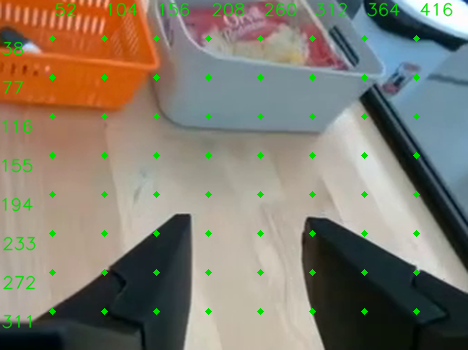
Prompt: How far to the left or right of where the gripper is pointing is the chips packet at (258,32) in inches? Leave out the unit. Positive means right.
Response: 1.5

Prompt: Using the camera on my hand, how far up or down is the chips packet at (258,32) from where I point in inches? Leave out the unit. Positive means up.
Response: 0.7

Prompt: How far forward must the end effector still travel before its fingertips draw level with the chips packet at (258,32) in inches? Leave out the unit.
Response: 12.4

